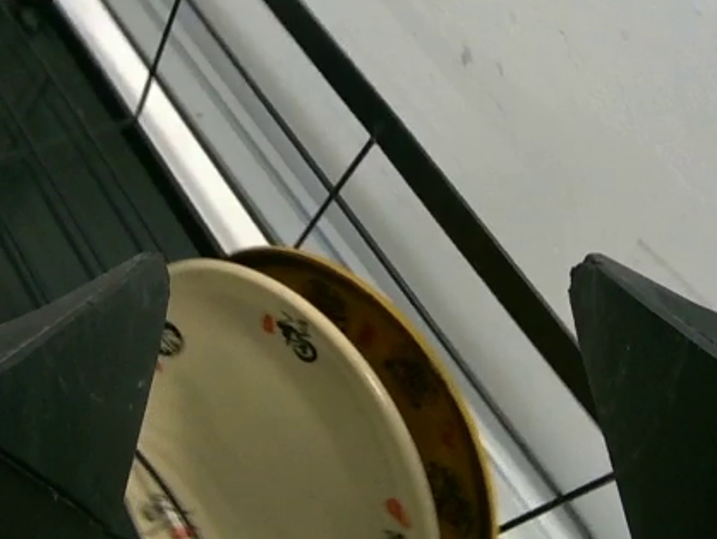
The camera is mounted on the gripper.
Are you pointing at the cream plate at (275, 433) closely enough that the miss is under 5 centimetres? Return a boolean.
false
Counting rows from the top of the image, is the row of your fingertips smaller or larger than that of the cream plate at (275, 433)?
smaller
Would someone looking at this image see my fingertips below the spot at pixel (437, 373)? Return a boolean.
false
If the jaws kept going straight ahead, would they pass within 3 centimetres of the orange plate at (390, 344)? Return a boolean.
false
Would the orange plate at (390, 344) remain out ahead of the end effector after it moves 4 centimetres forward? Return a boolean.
false
